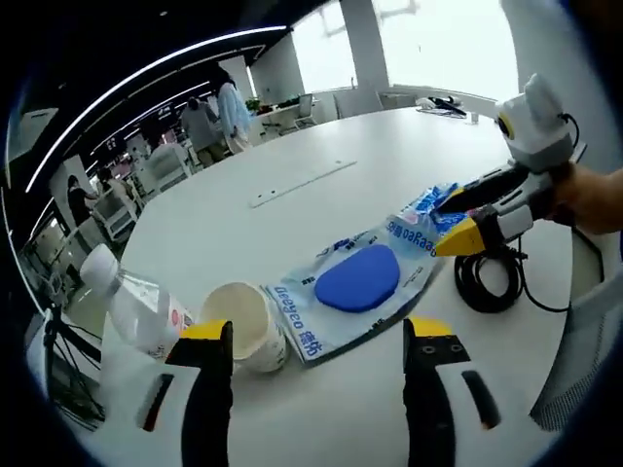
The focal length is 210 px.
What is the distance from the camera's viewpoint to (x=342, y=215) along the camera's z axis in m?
0.35

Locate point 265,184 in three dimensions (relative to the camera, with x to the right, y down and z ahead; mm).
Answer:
(-138, -123, 514)

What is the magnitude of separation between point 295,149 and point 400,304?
0.66 metres

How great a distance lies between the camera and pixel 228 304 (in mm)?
170

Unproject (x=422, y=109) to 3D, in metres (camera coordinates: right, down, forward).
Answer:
(0.788, -0.916, 1.194)

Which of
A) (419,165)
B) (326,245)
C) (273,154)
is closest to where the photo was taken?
(326,245)

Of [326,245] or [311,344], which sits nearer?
[311,344]

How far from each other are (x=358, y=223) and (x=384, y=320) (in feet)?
0.57

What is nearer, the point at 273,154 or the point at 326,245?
the point at 326,245

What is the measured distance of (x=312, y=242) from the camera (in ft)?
1.02

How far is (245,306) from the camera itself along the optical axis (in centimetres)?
17.5

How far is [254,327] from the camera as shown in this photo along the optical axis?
18.0 cm

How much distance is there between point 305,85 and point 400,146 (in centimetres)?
454.4

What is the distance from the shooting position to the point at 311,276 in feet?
0.81

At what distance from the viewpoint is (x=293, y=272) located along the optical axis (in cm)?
25.5

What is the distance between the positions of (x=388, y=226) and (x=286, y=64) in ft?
18.25

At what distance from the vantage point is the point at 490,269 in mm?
199

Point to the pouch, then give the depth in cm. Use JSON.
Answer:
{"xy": [357, 282], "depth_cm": 22.5}
